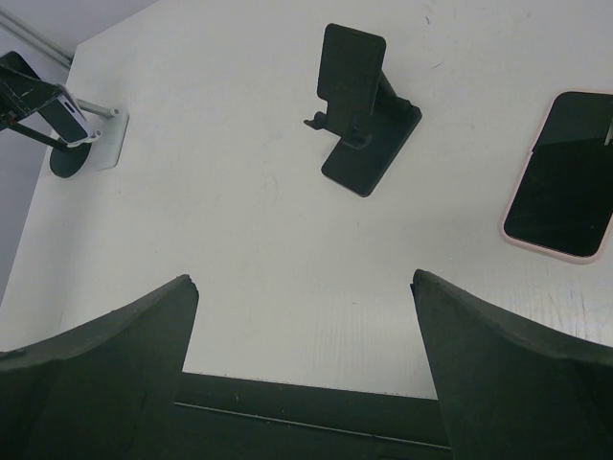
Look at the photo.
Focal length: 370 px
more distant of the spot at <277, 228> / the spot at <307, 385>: The spot at <277, 228>
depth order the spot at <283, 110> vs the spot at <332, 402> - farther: The spot at <283, 110>
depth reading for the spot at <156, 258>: 537 millimetres
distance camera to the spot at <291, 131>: 485 millimetres
